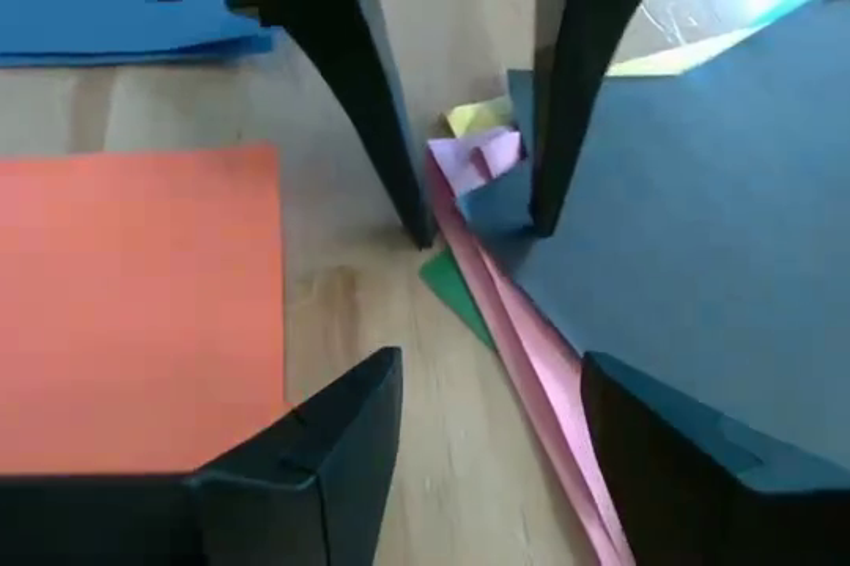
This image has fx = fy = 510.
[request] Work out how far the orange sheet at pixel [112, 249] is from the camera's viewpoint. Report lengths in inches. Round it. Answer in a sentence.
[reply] It's 6 inches away.
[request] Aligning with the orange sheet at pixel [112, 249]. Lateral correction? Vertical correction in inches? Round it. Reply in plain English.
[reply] Needs 4 inches left and 1 inch up to point at the orange sheet at pixel [112, 249].
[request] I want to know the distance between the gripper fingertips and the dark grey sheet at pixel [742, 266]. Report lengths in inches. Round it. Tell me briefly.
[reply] About 4 inches.
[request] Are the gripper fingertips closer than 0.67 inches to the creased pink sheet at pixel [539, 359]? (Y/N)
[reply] N.
